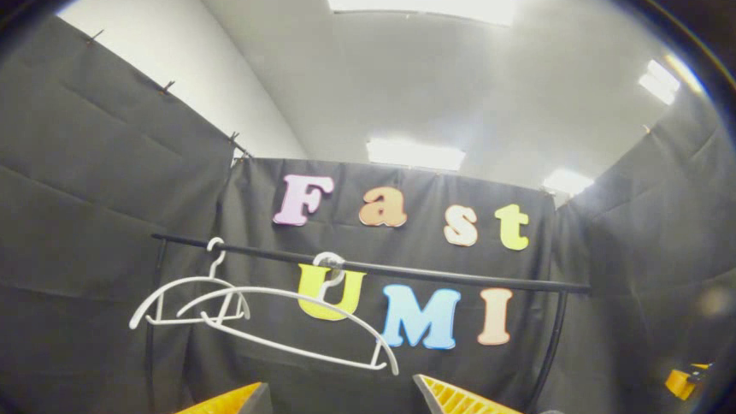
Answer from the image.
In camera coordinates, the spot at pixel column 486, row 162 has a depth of 333.8 cm.
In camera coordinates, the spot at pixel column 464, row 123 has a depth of 271.1 cm.
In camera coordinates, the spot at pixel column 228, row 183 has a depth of 149.7 cm.
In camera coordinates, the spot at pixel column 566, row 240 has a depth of 120.6 cm.
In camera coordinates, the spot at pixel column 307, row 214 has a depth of 146.5 cm.
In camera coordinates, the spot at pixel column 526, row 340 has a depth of 104.5 cm.
